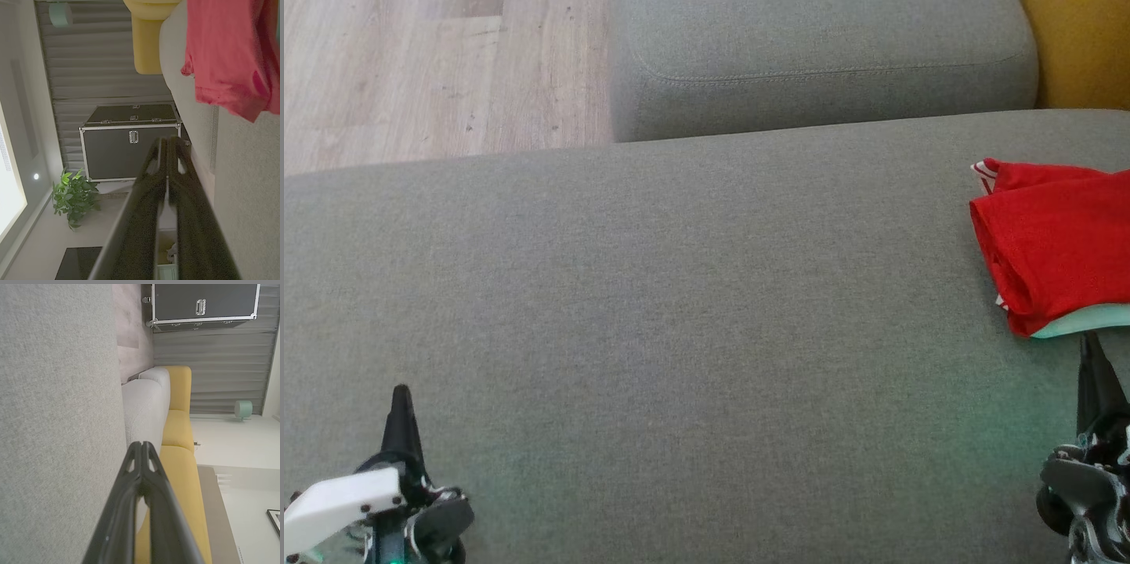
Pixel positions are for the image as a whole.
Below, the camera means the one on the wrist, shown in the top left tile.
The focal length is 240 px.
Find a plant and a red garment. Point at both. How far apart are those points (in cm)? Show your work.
Plant: pixel (73, 195), depth ≈ 330.2 cm
Red garment: pixel (233, 28), depth ≈ 16.2 cm
Difference in the image plane ≈ 168.7 cm
Depth difference = 330.2 − 16.2 = 314.0 cm
Total distance = √(difference in the image plane² + depth difference²) = √(168.7² + 314.0²) = 356.4 cm
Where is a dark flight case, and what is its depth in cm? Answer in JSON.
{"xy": [131, 140], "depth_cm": 282.5}
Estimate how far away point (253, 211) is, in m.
0.25
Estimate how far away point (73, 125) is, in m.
3.93
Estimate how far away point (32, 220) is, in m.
3.33
